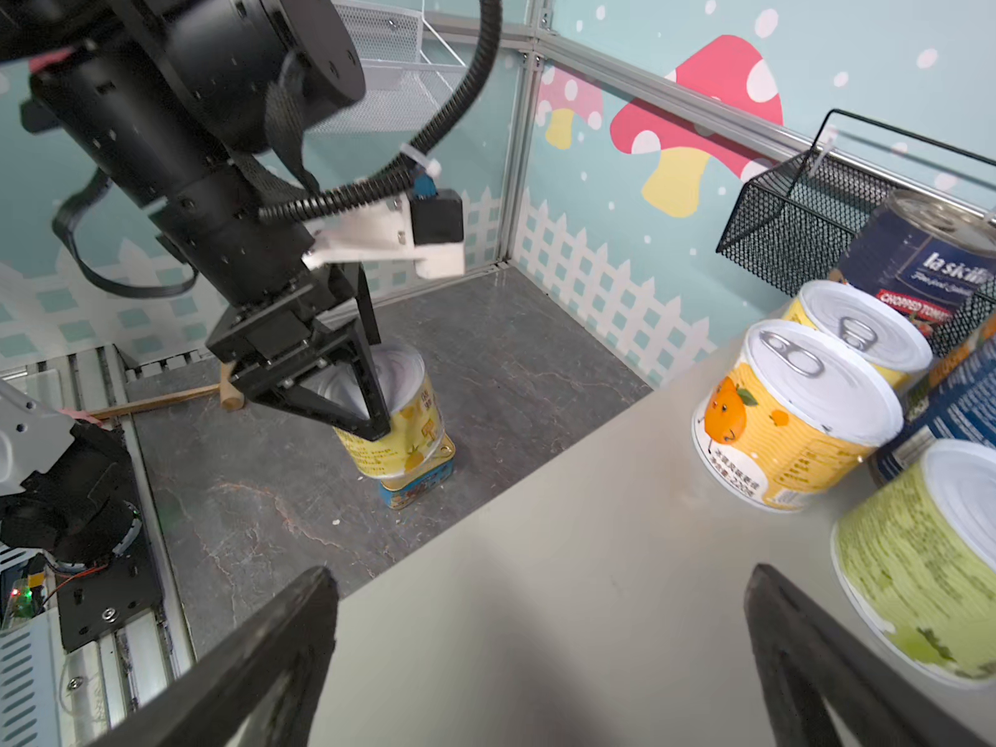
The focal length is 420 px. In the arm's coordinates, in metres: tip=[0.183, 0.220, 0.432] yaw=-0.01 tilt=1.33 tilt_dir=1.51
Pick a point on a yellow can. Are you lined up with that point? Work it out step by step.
Yellow can: at (801, 411)
Where the gripper would land, going straight down: (490, 690)
Error right in the image ≈ 0.120 m
Error up in the image ≈ 0.083 m
Image right, in the arm's axes = (cos(yaw), sin(yaw)) = (cos(-0.01), sin(-0.01)) = (1.000, -0.010)
Image up, in the arm's axes = (-sin(yaw), cos(yaw)) = (0.010, 1.000)
Move = error right × image right + error up × image up = 0.120 × (1.000, -0.010) + 0.083 × (0.010, 1.000) = (0.121, 0.082) m
Goal = tip + move = (0.183, 0.220) + (0.121, 0.082) = (0.304, 0.302) m
Distance to move = √(0.121² + 0.082²) = 0.146 m
Lined up (within 0.02 m)? 0.146 ≥ 0.02, so no
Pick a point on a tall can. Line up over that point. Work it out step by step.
Tall can: at (925, 250)
Where the gripper would land, going straight down: (490, 690)
Error right in the image ≈ 0.235 m
Error up in the image ≈ 0.190 m
Image right, in the arm's axes = (cos(yaw), sin(yaw)) = (cos(-0.01), sin(-0.01)) = (1.000, -0.010)
Image up, in the arm's axes = (-sin(yaw), cos(yaw)) = (0.010, 1.000)
Move = error right × image right + error up × image up = 0.235 × (1.000, -0.010) + 0.190 × (0.010, 1.000) = (0.237, 0.188) m
Goal = tip + move = (0.183, 0.220) + (0.237, 0.188) = (0.420, 0.408) m
Distance to move = √(0.237² + 0.188²) = 0.303 m
Already lined up (within 0.02 m)? 0.303 ≥ 0.02, so no
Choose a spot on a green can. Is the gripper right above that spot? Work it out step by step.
Green can: at (983, 574)
Where the gripper would land, going straight down: (490, 690)
Error right in the image ≈ 0.167 m
Error up in the image ≈ 0.026 m
Image right, in the arm's axes = (cos(yaw), sin(yaw)) = (cos(-0.01), sin(-0.01)) = (1.000, -0.010)
Image up, in the arm's axes = (-sin(yaw), cos(yaw)) = (0.010, 1.000)
Move = error right × image right + error up × image up = 0.167 × (1.000, -0.010) + 0.026 × (0.010, 1.000) = (0.167, 0.024) m
Goal = tip + move = (0.183, 0.220) + (0.167, 0.024) = (0.350, 0.244) m
Distance to move = √(0.167² + 0.024²) = 0.169 m
Lined up (within 0.02 m)? 0.169 ≥ 0.02, so no
